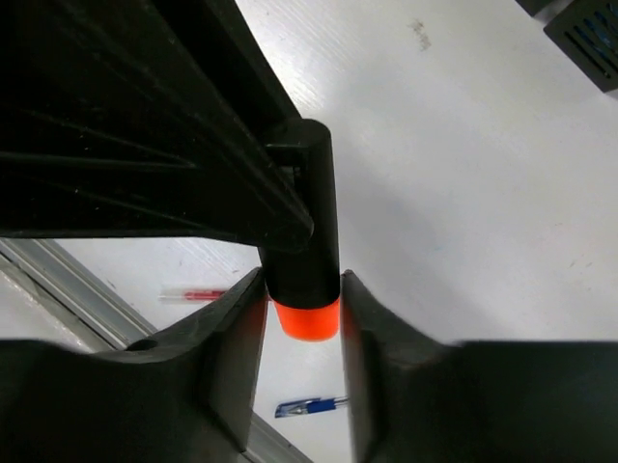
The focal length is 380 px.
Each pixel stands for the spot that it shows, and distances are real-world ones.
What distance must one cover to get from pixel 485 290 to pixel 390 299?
8.7 centimetres

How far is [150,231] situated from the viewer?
0.304ft

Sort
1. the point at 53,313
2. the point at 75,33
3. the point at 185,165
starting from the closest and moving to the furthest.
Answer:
1. the point at 75,33
2. the point at 185,165
3. the point at 53,313

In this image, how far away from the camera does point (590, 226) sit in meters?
0.331

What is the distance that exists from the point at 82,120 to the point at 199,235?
0.037m

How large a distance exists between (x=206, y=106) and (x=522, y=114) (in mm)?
329

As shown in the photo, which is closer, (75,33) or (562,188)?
(75,33)

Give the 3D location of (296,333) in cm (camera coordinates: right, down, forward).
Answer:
(-0.8, 4.2, 15.2)

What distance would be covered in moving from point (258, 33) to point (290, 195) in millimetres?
302

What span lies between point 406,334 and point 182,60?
2.78 inches

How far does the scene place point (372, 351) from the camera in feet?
0.237

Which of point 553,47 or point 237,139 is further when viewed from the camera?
point 553,47

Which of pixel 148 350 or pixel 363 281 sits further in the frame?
pixel 363 281

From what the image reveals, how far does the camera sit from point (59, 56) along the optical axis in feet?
0.210

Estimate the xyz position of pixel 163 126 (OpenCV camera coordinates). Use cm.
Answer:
(-3.0, -2.0, 7.5)

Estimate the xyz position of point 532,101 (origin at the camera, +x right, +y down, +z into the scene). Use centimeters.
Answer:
(18.4, -10.9, 32.1)

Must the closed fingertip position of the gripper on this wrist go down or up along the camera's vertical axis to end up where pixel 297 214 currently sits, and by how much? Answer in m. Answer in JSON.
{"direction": "up", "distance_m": 0.023}

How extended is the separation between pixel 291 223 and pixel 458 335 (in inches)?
12.40

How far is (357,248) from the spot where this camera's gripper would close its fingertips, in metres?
0.215

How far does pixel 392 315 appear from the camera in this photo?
0.095 meters

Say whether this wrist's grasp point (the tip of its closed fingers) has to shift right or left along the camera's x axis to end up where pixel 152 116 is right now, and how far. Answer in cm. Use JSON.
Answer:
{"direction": "left", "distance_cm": 2.6}

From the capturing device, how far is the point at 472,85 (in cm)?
32.5

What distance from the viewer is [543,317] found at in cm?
34.8

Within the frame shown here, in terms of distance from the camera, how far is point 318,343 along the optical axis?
0.379 metres

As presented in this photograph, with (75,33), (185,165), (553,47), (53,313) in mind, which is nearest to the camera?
(75,33)

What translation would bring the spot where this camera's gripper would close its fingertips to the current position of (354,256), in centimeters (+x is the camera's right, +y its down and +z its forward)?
(4.1, 0.7, 21.1)

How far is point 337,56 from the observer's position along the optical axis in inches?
13.17
